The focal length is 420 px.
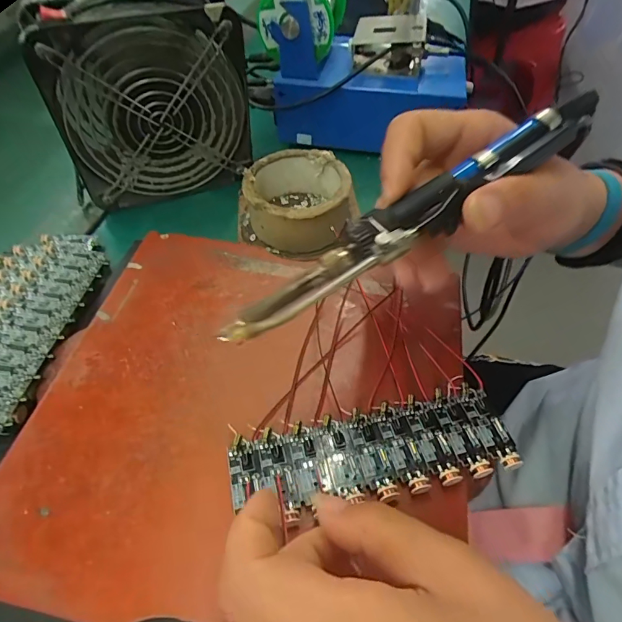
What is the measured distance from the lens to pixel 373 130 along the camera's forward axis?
1.617 ft

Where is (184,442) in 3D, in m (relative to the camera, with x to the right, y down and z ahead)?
(-0.066, 0.068, 0.217)

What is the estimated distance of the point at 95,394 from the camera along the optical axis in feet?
0.76

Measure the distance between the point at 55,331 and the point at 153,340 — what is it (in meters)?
0.07

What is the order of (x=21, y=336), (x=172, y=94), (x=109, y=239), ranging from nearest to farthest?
(x=21, y=336) → (x=172, y=94) → (x=109, y=239)

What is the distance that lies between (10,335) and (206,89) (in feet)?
0.75

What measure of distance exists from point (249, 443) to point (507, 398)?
0.28 metres

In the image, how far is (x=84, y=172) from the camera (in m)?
0.34

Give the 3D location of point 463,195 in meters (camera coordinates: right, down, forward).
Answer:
(0.065, -0.049, 0.180)

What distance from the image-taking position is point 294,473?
205mm

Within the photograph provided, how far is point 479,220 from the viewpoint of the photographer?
0.17m

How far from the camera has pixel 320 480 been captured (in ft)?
0.67

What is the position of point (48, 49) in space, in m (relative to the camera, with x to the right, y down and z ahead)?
(-0.170, -0.170, 0.267)

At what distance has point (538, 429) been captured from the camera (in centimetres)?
32.9

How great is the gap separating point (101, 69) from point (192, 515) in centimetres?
30.5

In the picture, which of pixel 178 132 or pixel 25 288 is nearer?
pixel 25 288

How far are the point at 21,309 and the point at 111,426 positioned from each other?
11.6 cm

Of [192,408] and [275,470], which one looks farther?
[192,408]

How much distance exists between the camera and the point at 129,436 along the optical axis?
0.22 metres

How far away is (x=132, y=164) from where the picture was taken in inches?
13.80

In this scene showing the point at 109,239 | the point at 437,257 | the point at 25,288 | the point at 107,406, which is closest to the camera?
the point at 437,257

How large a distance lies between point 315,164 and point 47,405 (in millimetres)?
272

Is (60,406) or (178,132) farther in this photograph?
(178,132)
